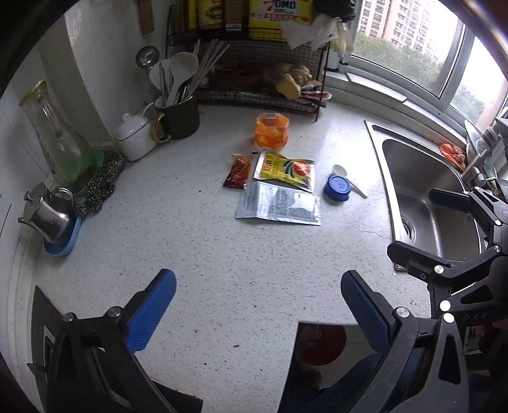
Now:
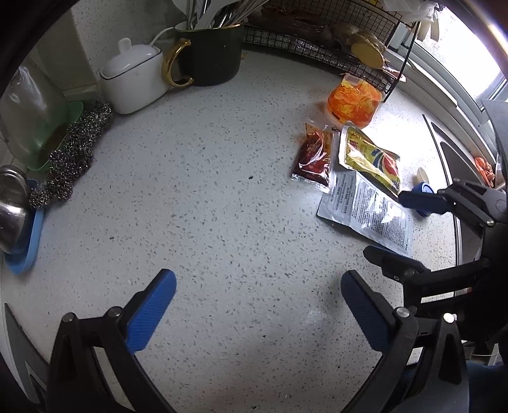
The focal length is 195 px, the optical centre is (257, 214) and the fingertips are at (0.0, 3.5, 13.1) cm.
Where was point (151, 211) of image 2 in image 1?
[149, 212]
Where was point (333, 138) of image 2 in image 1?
[253, 161]
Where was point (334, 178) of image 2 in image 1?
[248, 187]
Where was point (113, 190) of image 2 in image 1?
[128, 204]
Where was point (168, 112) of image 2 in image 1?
[158, 158]
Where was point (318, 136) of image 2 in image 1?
[240, 161]
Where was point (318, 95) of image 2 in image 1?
[252, 132]
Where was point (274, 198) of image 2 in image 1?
[211, 200]
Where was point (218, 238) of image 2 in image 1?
[181, 222]
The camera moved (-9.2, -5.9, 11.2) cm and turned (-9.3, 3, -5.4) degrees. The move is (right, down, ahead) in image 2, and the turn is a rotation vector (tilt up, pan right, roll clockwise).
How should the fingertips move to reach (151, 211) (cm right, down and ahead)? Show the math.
Match in image 1: (149, 212)
Lens distortion: significant, but it mostly cancels in the depth
Corrected for the turn = (149, 212) rotated by (9.3, -3, 5.4) degrees = (135, 168)
Parallax in y = 168 - 211 = -43 px
Pixels from centre = 168 - 214 = -46 px
Depth = (focal length * move down - pixels from centre * move ahead) / parallax = (195 * (-5.9) - (-46) * 11.2) / (-43) = (-1150.5 - (-515.2)) / (-43) = -635.3 / (-43) = 14.8 cm
Right of the camera ≈ -9.0 cm
Down from the camera ≈ -0.3 cm
From the fingertips = (right, down, depth) - fingertips = (-9.0, -0.3, 14.8) - (0.0, 3.5, 13.1) = (-9.0, -3.8, 1.7) cm
Is that point where the fingertips would close? no
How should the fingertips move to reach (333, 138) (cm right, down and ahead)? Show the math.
Match in image 1: (253, 161)
Lens distortion: too large to triangulate
Depth by eye ≈ 18.4 cm
Right of the camera ≈ 8.0 cm
Down from the camera ≈ -8.0 cm
From the fingertips = (right, down, depth) - fingertips = (8.0, -8.0, 18.4) - (0.0, 3.5, 13.1) = (8.0, -11.5, 5.3) cm
Is that point where the fingertips would close? no
